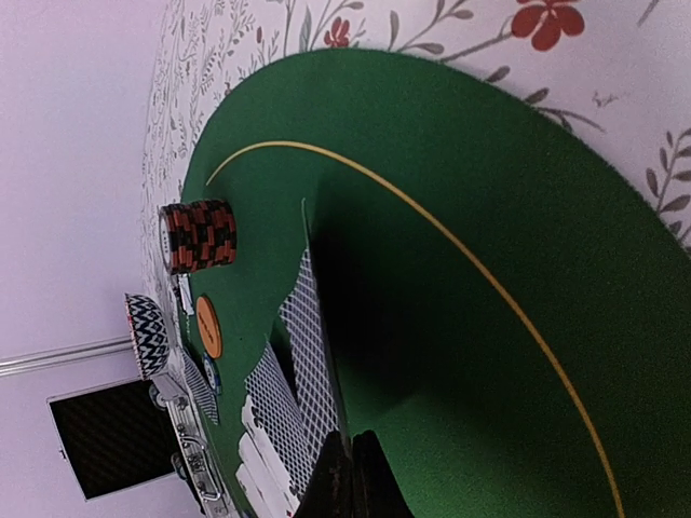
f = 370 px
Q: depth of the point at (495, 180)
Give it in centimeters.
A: 7.6
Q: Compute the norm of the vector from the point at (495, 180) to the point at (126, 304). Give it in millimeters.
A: 434
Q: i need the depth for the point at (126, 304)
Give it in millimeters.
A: 384
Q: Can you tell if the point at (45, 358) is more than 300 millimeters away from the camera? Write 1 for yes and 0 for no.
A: 1
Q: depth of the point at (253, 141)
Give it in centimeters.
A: 16.8
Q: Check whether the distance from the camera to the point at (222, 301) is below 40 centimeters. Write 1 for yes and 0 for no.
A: 1
